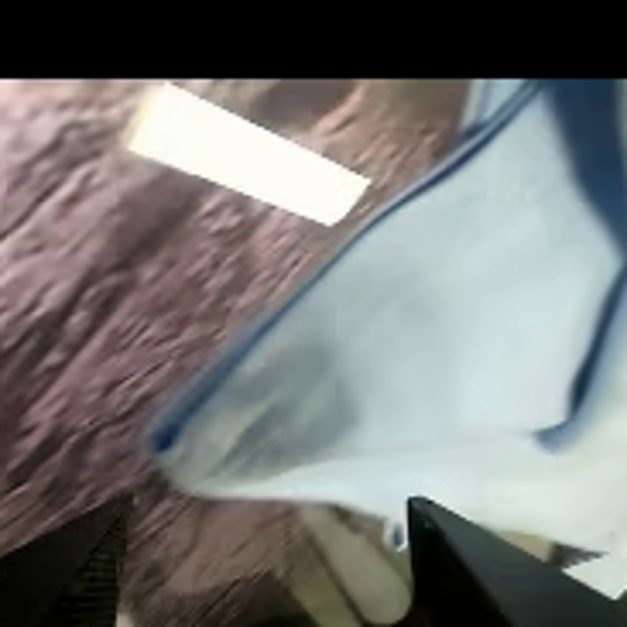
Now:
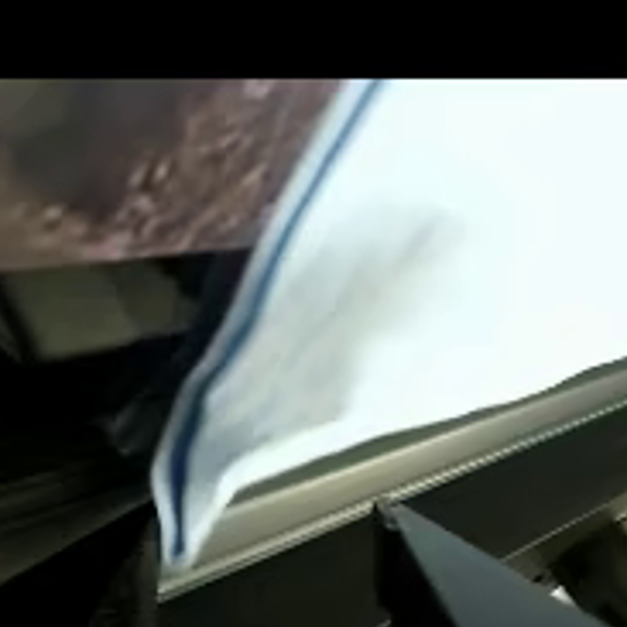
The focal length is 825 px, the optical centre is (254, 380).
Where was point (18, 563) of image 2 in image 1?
on the gripper
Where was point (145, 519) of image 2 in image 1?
on the gripper
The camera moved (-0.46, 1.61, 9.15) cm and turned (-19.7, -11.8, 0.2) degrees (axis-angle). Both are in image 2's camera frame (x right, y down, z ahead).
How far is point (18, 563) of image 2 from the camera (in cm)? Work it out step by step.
Match in image 1: it moves with the camera, so can't triangulate
Depth: about 14.4 cm
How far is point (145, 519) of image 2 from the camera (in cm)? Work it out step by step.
Match in image 1: it moves with the camera, so can't triangulate
Depth: about 14.4 cm
